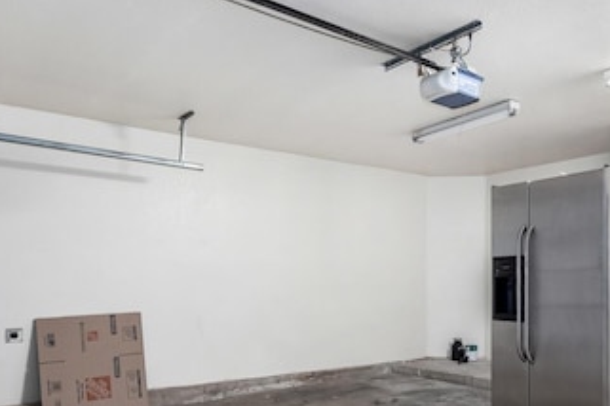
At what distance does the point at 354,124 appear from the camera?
5.64 m

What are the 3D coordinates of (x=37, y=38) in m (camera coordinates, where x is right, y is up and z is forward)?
(-1.66, 1.02, 4.04)

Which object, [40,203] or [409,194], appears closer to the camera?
[40,203]

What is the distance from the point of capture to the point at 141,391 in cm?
566

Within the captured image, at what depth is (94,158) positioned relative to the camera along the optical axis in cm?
599

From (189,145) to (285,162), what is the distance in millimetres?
1175

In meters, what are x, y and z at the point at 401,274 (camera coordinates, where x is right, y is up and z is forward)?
(1.43, -1.04, 7.72)

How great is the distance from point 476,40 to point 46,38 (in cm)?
278

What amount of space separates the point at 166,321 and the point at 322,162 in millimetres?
2800

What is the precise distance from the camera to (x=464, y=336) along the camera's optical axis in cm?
772

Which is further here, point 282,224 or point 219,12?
point 282,224

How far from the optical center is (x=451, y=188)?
818cm

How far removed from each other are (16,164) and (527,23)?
15.3 feet

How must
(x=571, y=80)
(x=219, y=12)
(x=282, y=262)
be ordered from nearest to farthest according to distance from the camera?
(x=219, y=12) → (x=571, y=80) → (x=282, y=262)

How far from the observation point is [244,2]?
3311 mm

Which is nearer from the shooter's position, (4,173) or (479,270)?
(4,173)

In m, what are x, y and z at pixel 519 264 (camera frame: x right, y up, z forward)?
(1.44, -0.41, 3.42)

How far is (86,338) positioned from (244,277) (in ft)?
5.77

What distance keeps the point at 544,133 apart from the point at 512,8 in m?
3.01

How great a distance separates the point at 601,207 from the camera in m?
2.97

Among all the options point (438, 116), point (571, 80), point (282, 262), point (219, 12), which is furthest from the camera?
point (282, 262)

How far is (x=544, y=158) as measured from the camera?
22.7 ft

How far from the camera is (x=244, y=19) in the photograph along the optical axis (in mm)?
3537
